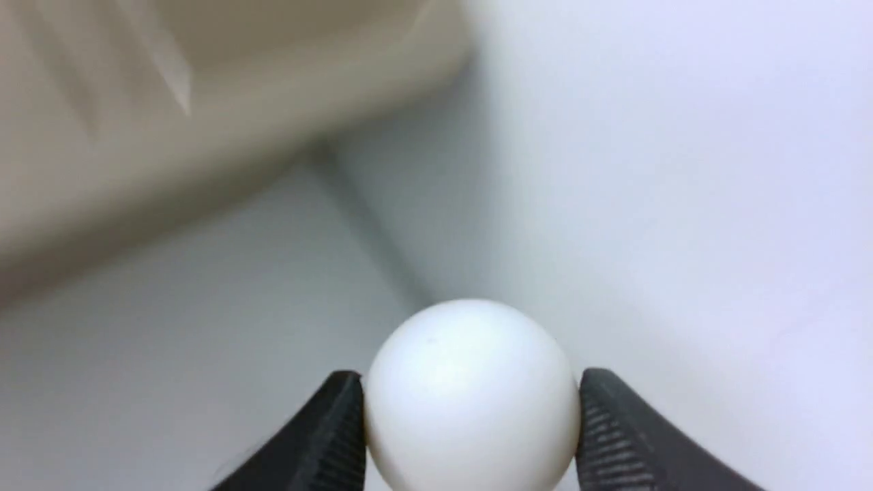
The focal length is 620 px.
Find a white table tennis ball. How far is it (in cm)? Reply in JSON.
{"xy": [471, 396], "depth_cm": 10.2}
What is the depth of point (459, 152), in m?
0.189
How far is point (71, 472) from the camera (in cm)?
16.1
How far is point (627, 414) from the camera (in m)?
0.094
